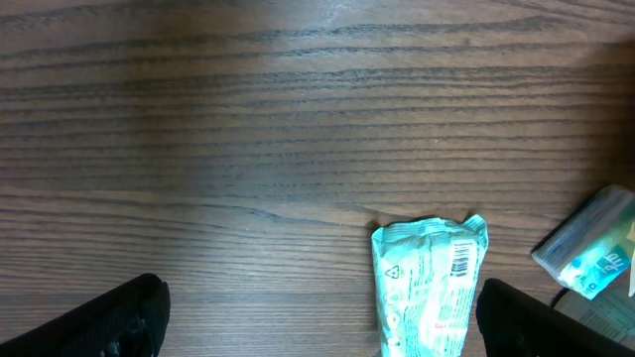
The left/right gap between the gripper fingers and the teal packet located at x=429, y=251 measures 0.070 m right.
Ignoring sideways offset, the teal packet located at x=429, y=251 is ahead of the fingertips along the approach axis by 0.090 m.
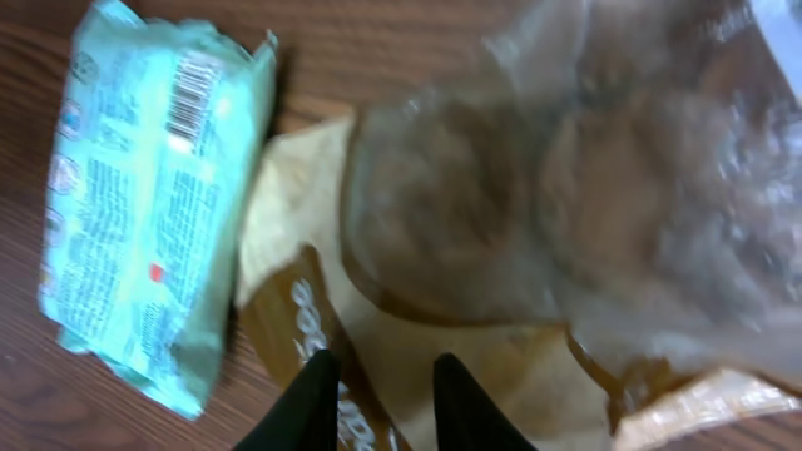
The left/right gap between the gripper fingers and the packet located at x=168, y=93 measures 0.069 m left.
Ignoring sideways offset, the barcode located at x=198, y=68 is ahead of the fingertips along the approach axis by 0.055 m.
